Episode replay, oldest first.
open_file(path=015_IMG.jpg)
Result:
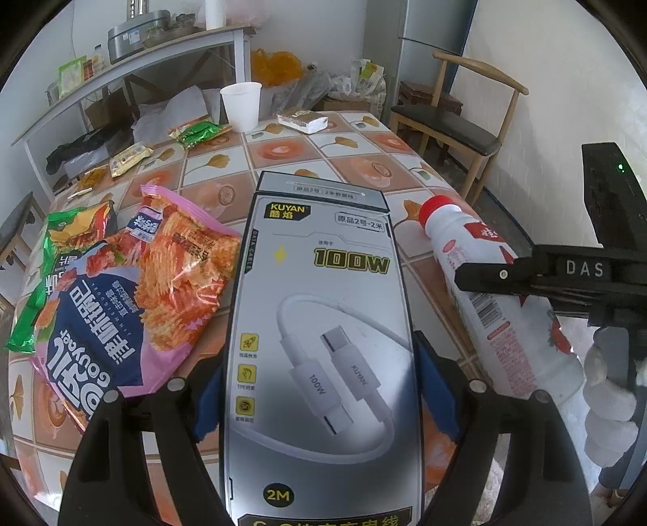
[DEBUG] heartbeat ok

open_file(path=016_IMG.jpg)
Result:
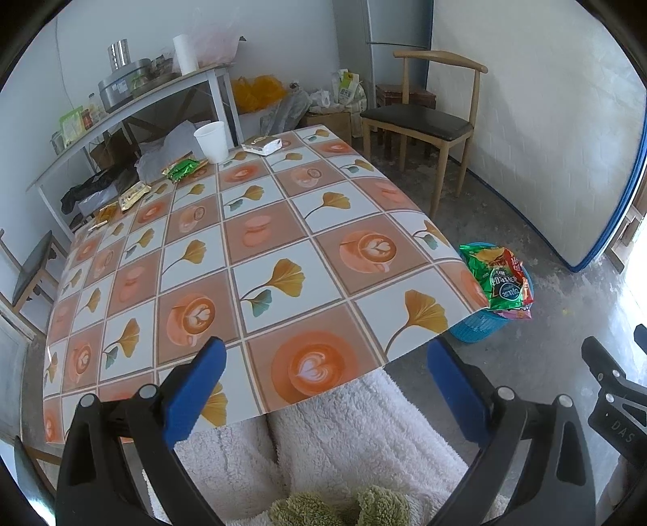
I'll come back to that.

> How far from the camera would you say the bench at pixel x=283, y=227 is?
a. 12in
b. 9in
a
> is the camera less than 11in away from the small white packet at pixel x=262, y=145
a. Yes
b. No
b
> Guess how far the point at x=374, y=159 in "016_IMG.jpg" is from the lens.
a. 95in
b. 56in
b
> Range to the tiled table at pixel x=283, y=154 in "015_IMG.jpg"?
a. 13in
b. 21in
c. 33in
a
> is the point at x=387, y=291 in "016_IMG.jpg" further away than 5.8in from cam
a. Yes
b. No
a
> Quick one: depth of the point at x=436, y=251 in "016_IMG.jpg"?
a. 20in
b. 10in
b
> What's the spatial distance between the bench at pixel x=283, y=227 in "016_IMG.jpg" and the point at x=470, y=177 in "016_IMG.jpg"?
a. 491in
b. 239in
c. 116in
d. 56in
d
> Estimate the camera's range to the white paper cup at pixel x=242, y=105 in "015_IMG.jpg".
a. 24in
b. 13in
b
